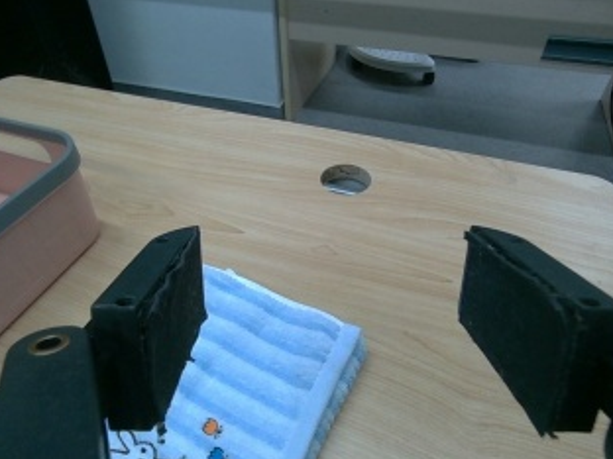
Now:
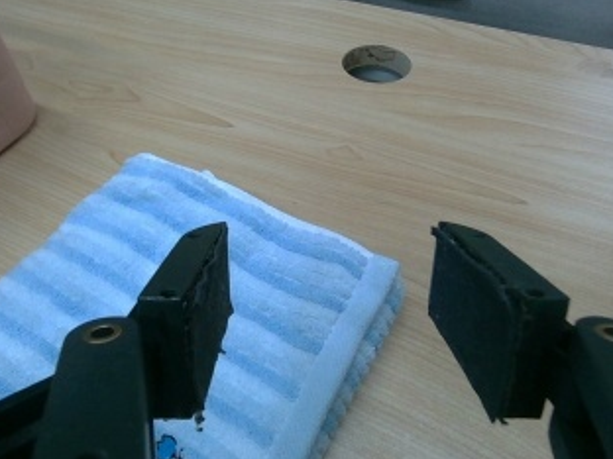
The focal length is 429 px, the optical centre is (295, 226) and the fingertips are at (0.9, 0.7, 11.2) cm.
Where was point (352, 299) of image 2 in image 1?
[331, 353]
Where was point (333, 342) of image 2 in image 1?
[319, 381]
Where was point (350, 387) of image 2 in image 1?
[332, 411]
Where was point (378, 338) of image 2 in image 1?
[349, 379]
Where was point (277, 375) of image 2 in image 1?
[284, 405]
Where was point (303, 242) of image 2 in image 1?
[298, 317]
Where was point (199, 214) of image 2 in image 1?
[227, 301]
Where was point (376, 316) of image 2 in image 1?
[347, 364]
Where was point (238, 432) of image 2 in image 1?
[262, 442]
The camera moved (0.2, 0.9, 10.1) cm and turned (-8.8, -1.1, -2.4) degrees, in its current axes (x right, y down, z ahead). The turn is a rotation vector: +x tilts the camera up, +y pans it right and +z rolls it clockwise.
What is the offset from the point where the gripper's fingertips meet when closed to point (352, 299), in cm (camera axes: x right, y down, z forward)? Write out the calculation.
In image 1: (331, 353)
Lens distortion: small
Corrected for the turn = (331, 353) rotated by (8.8, 1.1, 2.4) degrees = (334, 286)
Parallax in x = 334 - 352 = -18 px
Pixels from centre = 334 - 295 = 39 px
Depth = (focal length * move right - pixels from centre * move ahead) / parallax = (429 * 0.2 - 39 * 10.1) / (-18) = (85.8 - 393.9) / (-18) = -308.1 / (-18) = 17.1 cm
Right of the camera = (x - centre x) * depth / focal length = (352 - 295) * 17.1 / 429 = 2.3 cm
Down from the camera = (y - centre y) * depth / focal length = (299 - 226) * 17.1 / 429 = 2.9 cm
From the fingertips = (right, down, depth) - fingertips = (2.3, 2.9, 17.1) - (0.9, 0.7, 11.2) = (1.4, 2.2, 5.9) cm
Between the fingers? no
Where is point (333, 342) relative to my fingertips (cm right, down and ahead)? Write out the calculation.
In image 1: (319, 381)
Lens distortion: small
Corrected for the turn = (319, 381) rotated by (8.8, 1.1, 2.4) degrees = (321, 311)
Parallax in y = 311 - 342 = -31 px
Pixels from centre = 311 - 226 = 85 px
Depth = (focal length * move down - pixels from centre * move ahead) / parallax = (429 * 0.9 - 85 * 10.1) / (-31) = (386.1 - 858.5) / (-31) = -472.4 / (-31) = 15.2 cm
Right of the camera = (x - centre x) * depth / focal length = (333 - 295) * 15.2 / 429 = 1.3 cm
Down from the camera = (y - centre y) * depth / focal length = (342 - 226) * 15.2 / 429 = 4.1 cm
From the fingertips = (right, down, depth) - fingertips = (1.3, 4.1, 15.2) - (0.9, 0.7, 11.2) = (0.4, 3.4, 4.0) cm
Between the fingers? no
